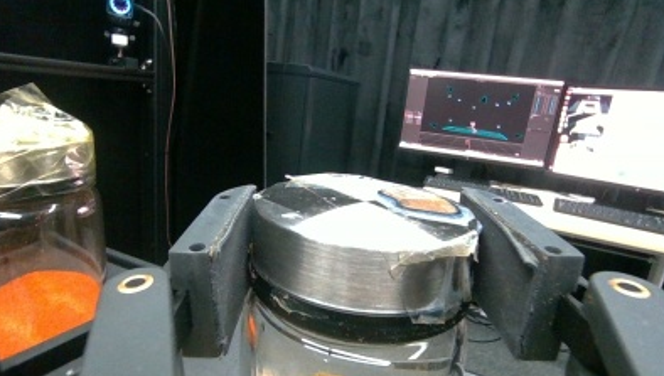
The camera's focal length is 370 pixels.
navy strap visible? no
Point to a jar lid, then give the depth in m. (364,216), 0.08 meters
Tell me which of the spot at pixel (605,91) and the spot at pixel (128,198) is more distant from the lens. spot at pixel (605,91)
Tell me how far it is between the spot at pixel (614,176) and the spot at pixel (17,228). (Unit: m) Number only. 1.92
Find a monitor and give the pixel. (481,115)
